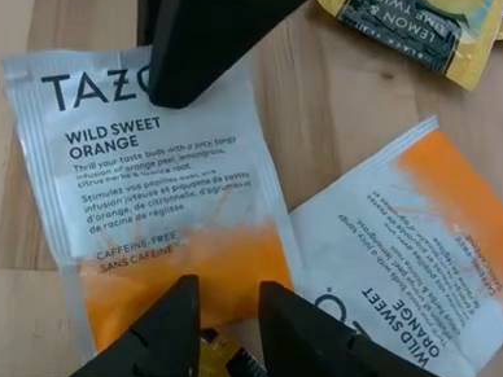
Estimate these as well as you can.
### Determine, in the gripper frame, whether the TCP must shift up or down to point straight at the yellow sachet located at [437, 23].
up

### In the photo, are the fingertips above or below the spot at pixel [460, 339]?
above

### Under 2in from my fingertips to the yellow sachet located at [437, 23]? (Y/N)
N

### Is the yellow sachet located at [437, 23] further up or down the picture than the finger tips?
up

